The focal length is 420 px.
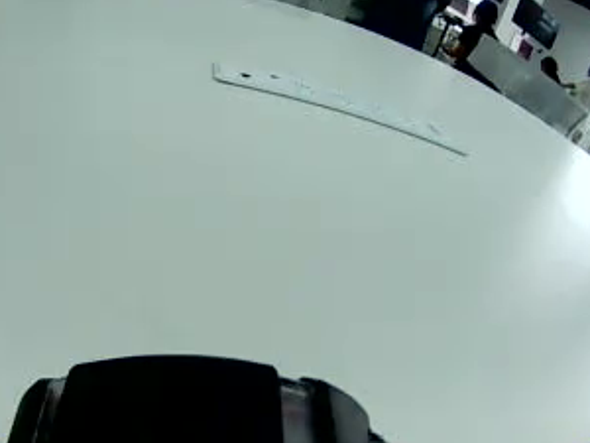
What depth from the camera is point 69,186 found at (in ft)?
0.641

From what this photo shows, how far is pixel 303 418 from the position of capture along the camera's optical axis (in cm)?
6.5

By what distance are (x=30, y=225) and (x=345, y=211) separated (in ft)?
0.604

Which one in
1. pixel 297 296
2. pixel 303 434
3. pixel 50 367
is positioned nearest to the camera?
pixel 303 434

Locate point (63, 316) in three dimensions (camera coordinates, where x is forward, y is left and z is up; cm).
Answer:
(14.0, 8.9, -3.6)

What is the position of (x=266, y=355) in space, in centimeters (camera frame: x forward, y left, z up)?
(16.3, 1.1, -5.4)

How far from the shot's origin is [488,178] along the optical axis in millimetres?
437

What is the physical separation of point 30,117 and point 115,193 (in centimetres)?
10.3

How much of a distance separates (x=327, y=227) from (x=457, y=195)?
0.173 meters

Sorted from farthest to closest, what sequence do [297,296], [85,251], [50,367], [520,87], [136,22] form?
[520,87]
[136,22]
[297,296]
[85,251]
[50,367]

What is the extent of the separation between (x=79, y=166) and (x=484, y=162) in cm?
44.7

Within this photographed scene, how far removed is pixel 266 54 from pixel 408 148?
0.685 feet

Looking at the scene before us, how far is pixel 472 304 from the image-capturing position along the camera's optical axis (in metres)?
0.245

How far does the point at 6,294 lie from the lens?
0.136 m

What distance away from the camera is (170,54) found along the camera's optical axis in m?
0.384

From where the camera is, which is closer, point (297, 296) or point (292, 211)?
point (297, 296)

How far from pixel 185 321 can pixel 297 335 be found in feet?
0.162

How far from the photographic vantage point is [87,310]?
14.7 centimetres

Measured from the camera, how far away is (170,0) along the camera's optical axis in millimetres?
590

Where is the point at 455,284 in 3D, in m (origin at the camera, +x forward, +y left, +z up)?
(0.253, -0.105, -0.037)

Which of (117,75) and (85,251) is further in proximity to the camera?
(117,75)

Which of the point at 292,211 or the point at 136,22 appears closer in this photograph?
the point at 292,211

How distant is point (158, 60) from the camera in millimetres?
363
